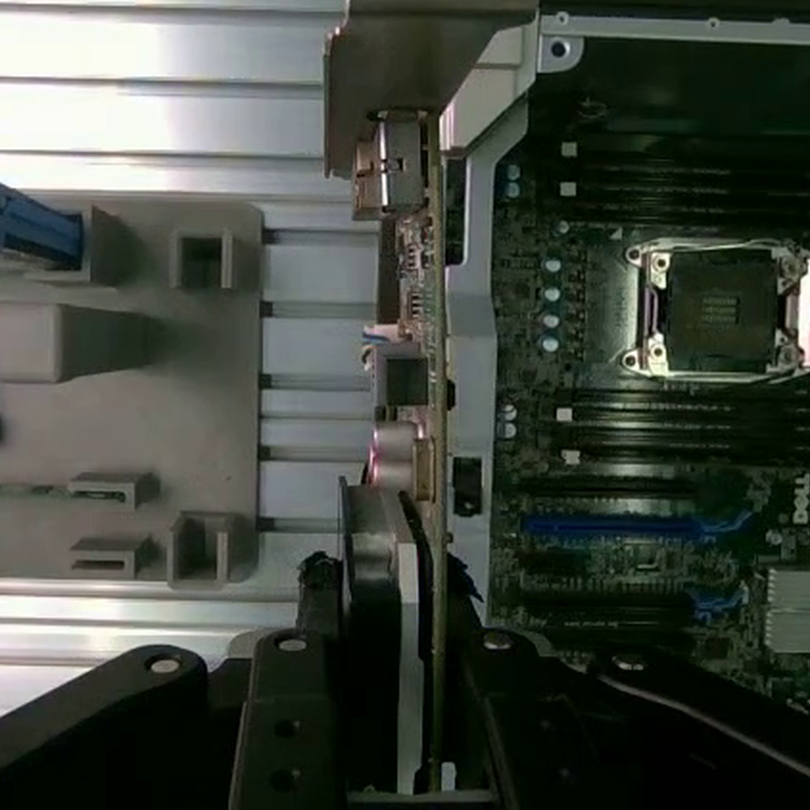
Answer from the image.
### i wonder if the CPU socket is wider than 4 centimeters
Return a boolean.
True

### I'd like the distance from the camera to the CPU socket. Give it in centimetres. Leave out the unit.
39.5

